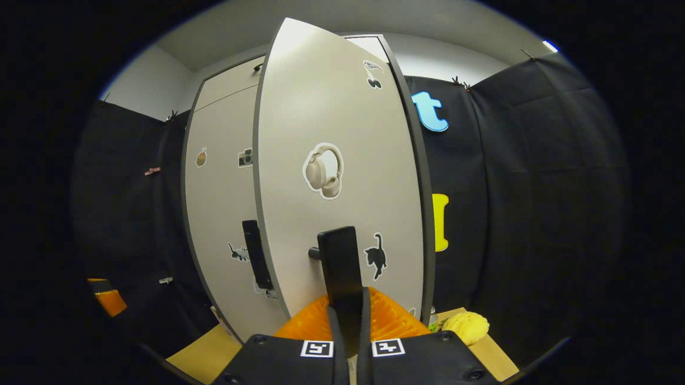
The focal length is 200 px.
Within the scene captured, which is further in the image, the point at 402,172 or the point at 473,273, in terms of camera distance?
the point at 473,273

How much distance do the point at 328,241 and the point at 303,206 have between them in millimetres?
31

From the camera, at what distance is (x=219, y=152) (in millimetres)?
248

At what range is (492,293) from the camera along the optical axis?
23.15 inches

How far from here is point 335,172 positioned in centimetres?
14.1

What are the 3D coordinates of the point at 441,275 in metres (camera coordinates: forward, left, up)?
(0.734, -0.465, -0.439)

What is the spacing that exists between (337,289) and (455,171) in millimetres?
863

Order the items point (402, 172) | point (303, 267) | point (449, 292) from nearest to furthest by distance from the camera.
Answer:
point (303, 267)
point (402, 172)
point (449, 292)

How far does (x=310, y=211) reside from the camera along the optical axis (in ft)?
0.403

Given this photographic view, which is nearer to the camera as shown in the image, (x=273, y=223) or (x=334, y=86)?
(x=273, y=223)

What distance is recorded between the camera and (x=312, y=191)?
12.6cm

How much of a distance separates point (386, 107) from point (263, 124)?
156 millimetres

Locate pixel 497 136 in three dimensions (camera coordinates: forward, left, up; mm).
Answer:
(680, -758, 337)

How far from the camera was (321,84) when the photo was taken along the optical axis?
5.56 inches

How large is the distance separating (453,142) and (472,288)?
34.16 inches

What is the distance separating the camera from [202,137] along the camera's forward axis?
25.2 centimetres

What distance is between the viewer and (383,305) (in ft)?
0.315

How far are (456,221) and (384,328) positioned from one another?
84.1 cm

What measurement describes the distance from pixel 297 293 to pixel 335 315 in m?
0.030

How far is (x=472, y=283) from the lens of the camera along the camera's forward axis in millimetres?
721

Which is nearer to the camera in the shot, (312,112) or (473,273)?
(312,112)

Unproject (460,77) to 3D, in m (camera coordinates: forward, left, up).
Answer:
(0.860, -0.762, 0.888)

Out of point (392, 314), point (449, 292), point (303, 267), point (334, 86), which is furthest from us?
point (449, 292)
